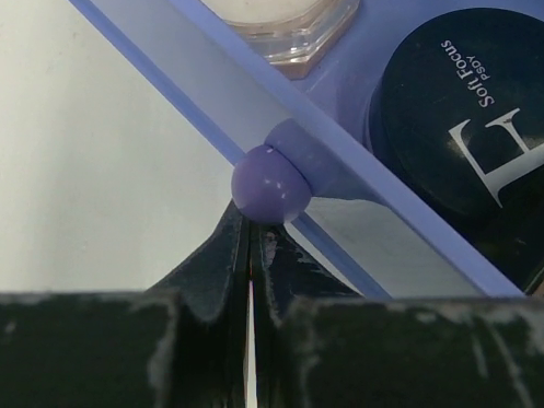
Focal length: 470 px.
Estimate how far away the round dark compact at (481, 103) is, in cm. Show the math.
Actual size ≈ 4.9 cm
Opposite edges: (414, 31), (539, 166)
Size in the image = √((539 - 414)² + (166 - 31)²) = 184 px
Distance = focal length · actual size / size in the image = 470 · 4.9 / 184 = 12.5 cm
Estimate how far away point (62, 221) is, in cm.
22.8
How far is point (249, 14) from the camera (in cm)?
14.6
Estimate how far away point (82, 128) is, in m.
0.24
